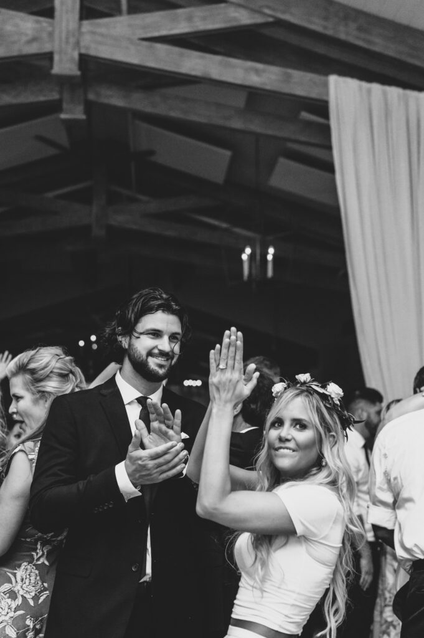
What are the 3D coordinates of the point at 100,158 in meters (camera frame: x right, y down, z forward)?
(-1.42, -2.04, 9.45)

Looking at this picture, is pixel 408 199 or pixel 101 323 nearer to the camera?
pixel 408 199

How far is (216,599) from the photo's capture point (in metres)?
2.26

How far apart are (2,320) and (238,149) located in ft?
22.3

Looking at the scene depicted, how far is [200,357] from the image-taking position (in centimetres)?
1775

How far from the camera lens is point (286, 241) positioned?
11.0m

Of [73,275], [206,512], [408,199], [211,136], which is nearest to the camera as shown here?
[206,512]

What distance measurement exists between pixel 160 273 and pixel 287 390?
12127 millimetres

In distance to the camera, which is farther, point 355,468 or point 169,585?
point 355,468

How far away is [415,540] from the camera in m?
2.41

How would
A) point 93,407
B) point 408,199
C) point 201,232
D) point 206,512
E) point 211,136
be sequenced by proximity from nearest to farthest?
point 206,512
point 93,407
point 408,199
point 211,136
point 201,232

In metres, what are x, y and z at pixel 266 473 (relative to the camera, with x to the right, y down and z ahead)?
(0.15, 0.42, 2.01)

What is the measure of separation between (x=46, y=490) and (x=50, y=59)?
4453 mm

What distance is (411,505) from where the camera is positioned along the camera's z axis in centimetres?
249

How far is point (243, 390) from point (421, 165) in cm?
377

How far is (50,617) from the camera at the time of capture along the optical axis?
192 cm

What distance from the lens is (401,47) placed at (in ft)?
17.7

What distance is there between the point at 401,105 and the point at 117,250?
6.75 meters

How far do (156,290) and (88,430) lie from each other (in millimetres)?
467

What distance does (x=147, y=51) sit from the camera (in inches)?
208

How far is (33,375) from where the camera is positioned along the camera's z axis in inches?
94.2

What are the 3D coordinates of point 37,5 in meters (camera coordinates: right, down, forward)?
(-1.42, -2.54, 6.03)

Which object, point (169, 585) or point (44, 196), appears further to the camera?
point (44, 196)
